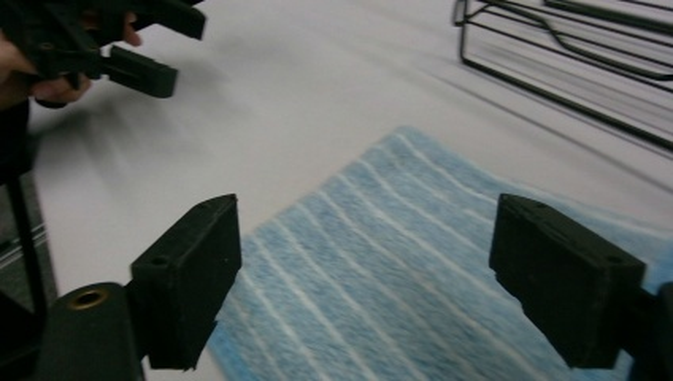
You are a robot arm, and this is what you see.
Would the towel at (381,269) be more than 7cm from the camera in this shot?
yes
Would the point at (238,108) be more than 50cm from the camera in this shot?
no
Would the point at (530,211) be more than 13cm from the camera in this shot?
no
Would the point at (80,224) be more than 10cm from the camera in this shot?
yes
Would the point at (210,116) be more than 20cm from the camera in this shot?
yes
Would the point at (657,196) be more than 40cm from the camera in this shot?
no
